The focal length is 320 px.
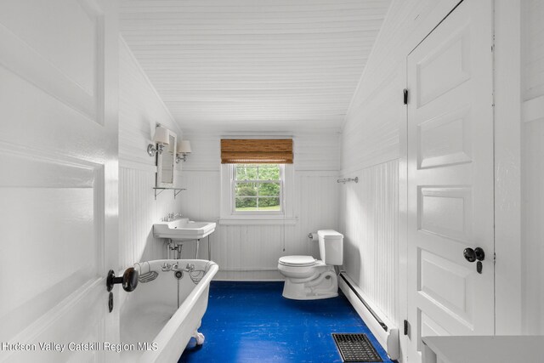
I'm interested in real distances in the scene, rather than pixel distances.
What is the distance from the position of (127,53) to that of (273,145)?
2104 mm

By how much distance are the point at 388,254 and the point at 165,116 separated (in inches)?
111

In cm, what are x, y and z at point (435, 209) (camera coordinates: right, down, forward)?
(84, 14, 163)

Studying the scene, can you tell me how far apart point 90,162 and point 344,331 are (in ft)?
8.51

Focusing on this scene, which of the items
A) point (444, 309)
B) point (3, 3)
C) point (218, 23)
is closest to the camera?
point (3, 3)

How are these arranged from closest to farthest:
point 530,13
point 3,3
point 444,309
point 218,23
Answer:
point 3,3
point 530,13
point 444,309
point 218,23

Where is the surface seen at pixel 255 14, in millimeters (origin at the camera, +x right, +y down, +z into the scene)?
(-128, -1290, 2439)

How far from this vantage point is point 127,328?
245cm

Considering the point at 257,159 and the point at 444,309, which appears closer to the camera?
the point at 444,309

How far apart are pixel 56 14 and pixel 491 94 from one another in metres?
1.43

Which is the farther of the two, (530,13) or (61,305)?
(530,13)

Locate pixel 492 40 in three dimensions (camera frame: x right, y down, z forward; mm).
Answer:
(836, -535, 1200)

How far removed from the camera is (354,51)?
280 centimetres

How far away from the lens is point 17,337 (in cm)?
61

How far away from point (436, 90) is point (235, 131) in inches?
119

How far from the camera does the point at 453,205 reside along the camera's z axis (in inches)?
57.7

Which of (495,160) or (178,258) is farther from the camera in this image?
(178,258)

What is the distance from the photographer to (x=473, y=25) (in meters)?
1.31

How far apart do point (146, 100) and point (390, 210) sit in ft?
8.24

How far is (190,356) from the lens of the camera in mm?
2365

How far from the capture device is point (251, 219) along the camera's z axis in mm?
4312

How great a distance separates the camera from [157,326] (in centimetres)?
264

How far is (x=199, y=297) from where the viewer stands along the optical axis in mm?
2146
